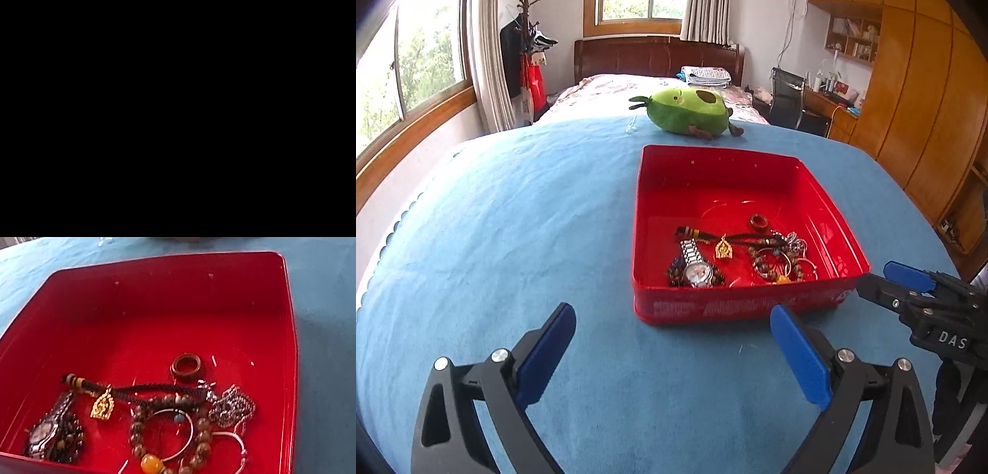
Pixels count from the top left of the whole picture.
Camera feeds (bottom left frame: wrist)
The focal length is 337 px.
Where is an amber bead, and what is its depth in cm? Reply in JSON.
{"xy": [151, 465], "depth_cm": 22.4}
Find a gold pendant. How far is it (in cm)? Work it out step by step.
Location: (101, 408)
Edges: (98, 420), (109, 387)
Size in the image = √((109 - 98)² + (420 - 387)²) = 35 px
Actual size ≈ 3.0 cm
Distance = focal length · actual size / size in the image = 337 · 3.0 / 35 = 28.9 cm
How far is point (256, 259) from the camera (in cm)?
28.5
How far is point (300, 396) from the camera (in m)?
0.253
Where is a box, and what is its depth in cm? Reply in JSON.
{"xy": [151, 326], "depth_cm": 35.2}
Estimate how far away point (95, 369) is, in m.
0.328
